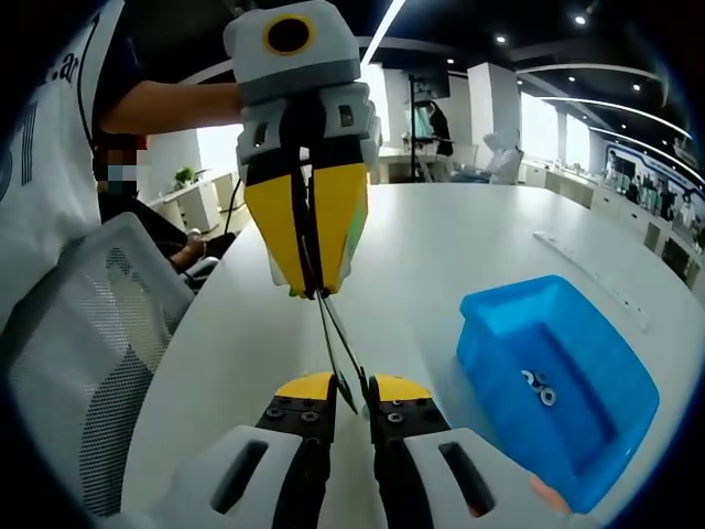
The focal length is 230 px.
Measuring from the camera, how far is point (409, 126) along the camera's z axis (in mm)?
1633

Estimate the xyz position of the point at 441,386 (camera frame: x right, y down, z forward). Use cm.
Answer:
(6.2, 8.5, 14.4)

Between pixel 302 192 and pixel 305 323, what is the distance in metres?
0.149

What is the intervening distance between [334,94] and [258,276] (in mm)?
247

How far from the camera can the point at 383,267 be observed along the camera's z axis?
28.8 cm

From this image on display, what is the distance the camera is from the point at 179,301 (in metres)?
0.239

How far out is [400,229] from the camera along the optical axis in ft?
1.275

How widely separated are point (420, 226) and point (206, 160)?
14.710ft

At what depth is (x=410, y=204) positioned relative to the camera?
518 mm

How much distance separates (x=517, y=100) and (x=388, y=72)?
2313 mm

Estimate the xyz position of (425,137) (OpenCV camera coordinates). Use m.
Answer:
(0.553, -1.027, 1.548)

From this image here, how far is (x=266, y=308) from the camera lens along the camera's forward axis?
0.770 ft

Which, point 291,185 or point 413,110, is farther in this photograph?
point 413,110

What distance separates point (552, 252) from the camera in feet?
0.929

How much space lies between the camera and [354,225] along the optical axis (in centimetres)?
8.1

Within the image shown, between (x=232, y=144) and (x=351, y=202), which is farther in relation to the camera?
(x=232, y=144)

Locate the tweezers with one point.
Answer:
[343,332]

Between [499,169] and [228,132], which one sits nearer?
[499,169]
